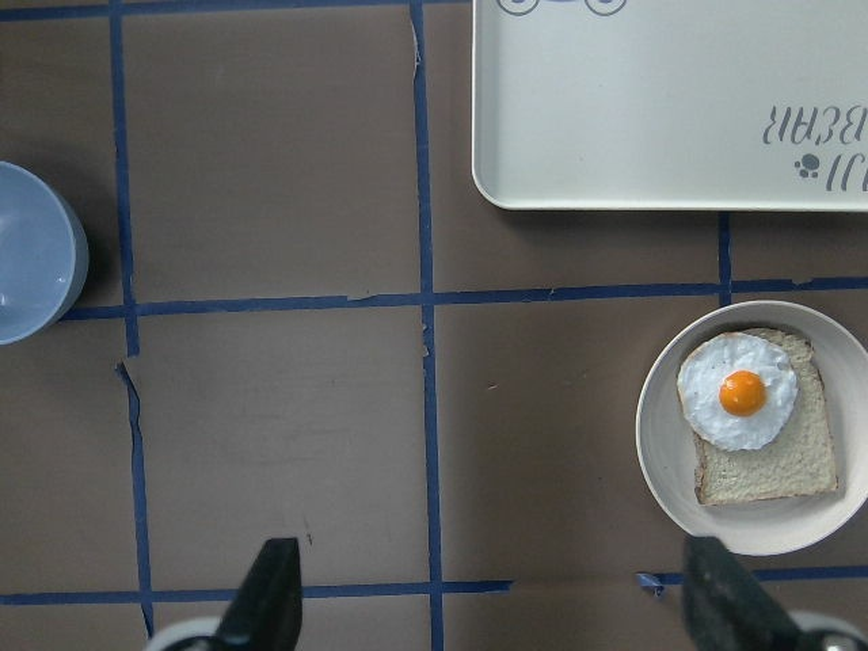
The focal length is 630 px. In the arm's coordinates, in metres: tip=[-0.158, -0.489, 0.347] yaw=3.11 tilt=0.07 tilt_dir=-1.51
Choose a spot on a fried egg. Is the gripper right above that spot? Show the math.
Fried egg: pixel (737, 380)
Spot straight below the gripper: (456, 380)
Offset right in the image ≈ 0.214 m
Offset up in the image ≈ 0.003 m
Image right, in the arm's axes = (cos(yaw), sin(yaw)) = (cos(3.11), sin(3.11)) = (-1.000, 0.032)
Image up, in the arm's axes = (-sin(yaw), cos(yaw)) = (-0.032, -1.000)
Move = offset right · image right + offset up · image up = 0.214 · (-1.000, 0.032) + 0.003 · (-0.032, -1.000) = (-0.214, 0.004) m
Goal = tip + move = (-0.158, -0.489) + (-0.214, 0.004) = (-0.372, -0.485) m
Length of the move = √((-0.214)² + 0.004²) = 0.214 m
Lined up (within 0.02 m)? 0.214 ≥ 0.02, so no
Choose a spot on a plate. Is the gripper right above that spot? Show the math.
Plate: pixel (764, 528)
Spot straight below the gripper: (456, 380)
Offset right in the image ≈ 0.248 m
Offset up in the image ≈ -0.120 m
Image right, in the arm's axes = (cos(yaw), sin(yaw)) = (cos(3.11), sin(3.11)) = (-1.000, 0.032)
Image up, in the arm's axes = (-sin(yaw), cos(yaw)) = (-0.032, -1.000)
Move = offset right · image right + offset up · image up = 0.248 · (-1.000, 0.032) + (-0.120) · (-0.032, -1.000) = (-0.244, 0.128) m
Goal = tip + move = (-0.158, -0.489) + (-0.244, 0.128) = (-0.402, -0.361) m
Length of the move = √((-0.244)² + 0.128²) = 0.276 m
Lined up (within 0.02 m)? 0.276 ≥ 0.02, so no
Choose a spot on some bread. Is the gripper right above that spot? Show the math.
Bread: pixel (794, 467)
Spot straight below the gripper: (456, 380)
Offset right in the image ≈ 0.267 m
Offset up in the image ≈ -0.069 m
Image right, in the arm's axes = (cos(yaw), sin(yaw)) = (cos(3.11), sin(3.11)) = (-1.000, 0.032)
Image up, in the arm's axes = (-sin(yaw), cos(yaw)) = (-0.032, -1.000)
Move = offset right · image right + offset up · image up = 0.267 · (-1.000, 0.032) + (-0.069) · (-0.032, -1.000) = (-0.265, 0.078) m
Goal = tip + move = (-0.158, -0.489) + (-0.265, 0.078) = (-0.423, -0.411) m
Length of the move = √((-0.265)² + 0.078²) = 0.276 m
Lined up (within 0.02 m)? 0.276 ≥ 0.02, so no
